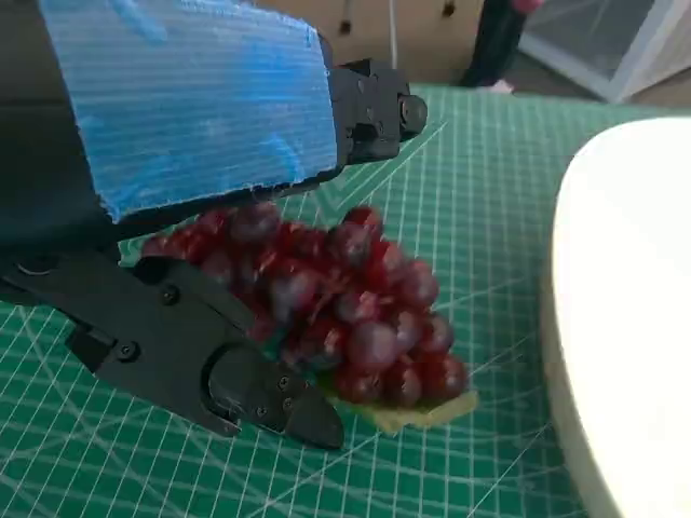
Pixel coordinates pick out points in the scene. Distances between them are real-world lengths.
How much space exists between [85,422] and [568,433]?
0.185 metres

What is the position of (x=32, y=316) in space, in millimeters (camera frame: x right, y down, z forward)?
(-150, 27, 203)

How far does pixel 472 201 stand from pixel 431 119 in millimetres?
83

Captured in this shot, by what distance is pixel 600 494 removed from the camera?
0.124 metres

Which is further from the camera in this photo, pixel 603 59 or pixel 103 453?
pixel 603 59

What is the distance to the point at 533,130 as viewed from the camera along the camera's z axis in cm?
30.0

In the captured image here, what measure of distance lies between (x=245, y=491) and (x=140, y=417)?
5.5 cm

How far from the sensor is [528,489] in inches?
6.35

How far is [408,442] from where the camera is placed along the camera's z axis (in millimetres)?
171

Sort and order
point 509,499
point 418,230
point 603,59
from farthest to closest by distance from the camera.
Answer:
point 603,59 > point 418,230 > point 509,499

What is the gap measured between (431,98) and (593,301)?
0.624 feet

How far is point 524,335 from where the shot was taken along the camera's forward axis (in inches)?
7.97

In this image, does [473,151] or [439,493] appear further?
[473,151]

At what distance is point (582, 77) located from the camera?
1.588 metres

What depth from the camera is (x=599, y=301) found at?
0.207 metres

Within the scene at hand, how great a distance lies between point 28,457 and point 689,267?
0.322m

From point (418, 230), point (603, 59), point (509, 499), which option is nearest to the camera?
point (509, 499)

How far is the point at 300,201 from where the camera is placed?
0.823ft

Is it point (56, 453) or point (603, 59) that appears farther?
point (603, 59)

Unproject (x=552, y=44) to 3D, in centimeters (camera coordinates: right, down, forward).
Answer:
(80.7, -84.1, 162.4)

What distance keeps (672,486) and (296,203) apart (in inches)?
8.39

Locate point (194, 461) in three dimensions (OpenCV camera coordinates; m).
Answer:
(-0.059, 0.079, 0.166)

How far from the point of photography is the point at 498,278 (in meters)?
0.222
